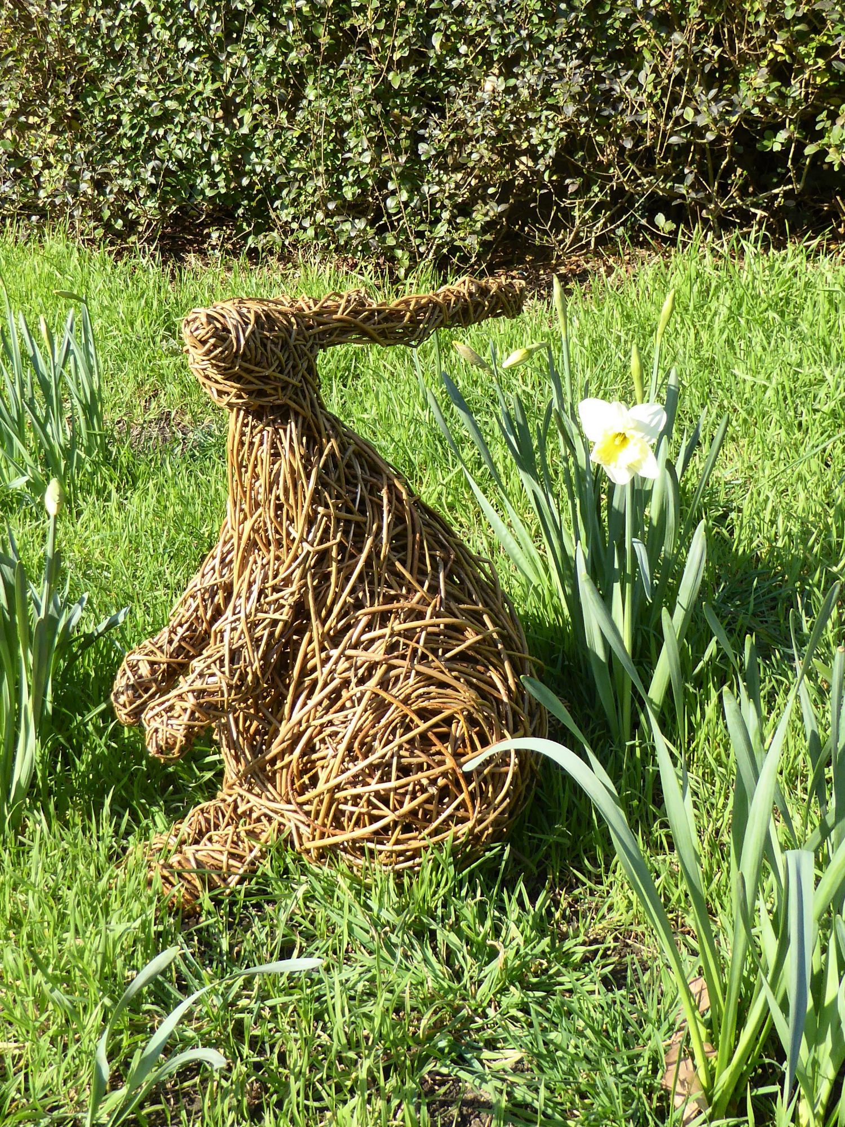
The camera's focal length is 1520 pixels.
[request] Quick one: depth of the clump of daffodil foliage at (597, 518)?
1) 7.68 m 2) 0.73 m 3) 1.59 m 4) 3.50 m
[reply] 3
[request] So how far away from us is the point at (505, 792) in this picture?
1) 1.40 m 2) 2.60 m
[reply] 1
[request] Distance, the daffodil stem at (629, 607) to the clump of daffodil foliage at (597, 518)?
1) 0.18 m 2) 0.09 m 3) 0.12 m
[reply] 3
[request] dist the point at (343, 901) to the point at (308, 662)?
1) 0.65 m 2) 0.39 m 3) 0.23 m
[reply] 3
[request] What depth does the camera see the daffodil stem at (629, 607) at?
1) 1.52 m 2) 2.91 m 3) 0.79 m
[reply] 1
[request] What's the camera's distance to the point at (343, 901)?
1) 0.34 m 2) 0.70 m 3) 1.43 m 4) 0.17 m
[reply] 3
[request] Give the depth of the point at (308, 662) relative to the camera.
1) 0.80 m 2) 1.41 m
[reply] 2
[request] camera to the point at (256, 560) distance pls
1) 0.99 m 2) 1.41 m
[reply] 2
